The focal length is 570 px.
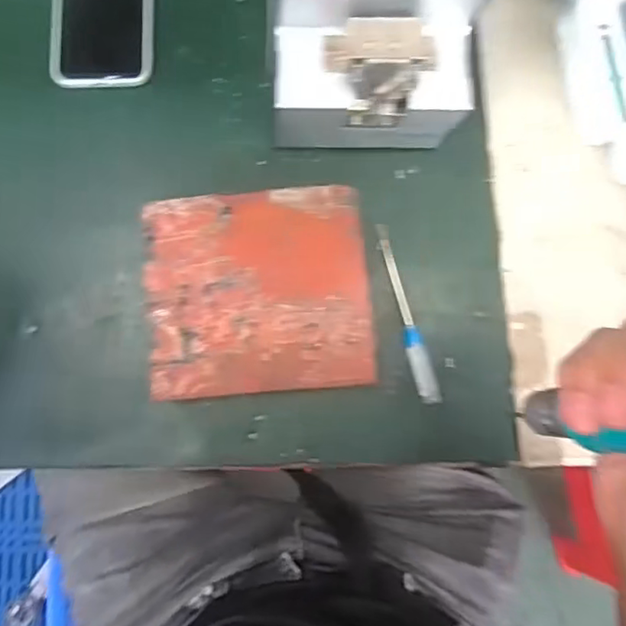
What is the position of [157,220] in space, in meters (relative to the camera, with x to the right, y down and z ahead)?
(-0.103, -0.061, 0.363)

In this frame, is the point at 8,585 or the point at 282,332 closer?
the point at 282,332

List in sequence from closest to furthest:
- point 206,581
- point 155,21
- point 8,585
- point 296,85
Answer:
point 296,85, point 155,21, point 206,581, point 8,585

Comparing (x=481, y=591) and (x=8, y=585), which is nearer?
(x=481, y=591)

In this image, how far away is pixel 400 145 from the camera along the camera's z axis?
0.42 m

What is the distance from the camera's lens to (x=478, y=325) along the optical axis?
42.5 cm

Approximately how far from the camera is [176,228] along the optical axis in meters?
0.36

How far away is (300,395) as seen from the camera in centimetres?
40.7

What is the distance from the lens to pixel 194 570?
0.54 m

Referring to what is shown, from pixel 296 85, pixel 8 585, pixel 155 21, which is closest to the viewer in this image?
pixel 296 85

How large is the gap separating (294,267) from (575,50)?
268 mm

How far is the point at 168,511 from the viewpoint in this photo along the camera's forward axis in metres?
0.55

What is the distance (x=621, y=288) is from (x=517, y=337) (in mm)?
81

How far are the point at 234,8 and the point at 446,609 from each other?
52.2cm

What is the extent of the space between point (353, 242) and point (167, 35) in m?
0.22

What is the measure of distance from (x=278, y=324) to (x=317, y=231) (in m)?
0.07

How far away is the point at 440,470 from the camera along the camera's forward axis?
572mm

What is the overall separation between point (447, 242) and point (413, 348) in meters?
0.08

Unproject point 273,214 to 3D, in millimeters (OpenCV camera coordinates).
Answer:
(-27, -66, 373)

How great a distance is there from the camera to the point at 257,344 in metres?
0.37

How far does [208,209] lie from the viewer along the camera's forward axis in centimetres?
37.0

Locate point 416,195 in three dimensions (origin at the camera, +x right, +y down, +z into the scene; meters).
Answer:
(0.076, -0.089, 0.426)
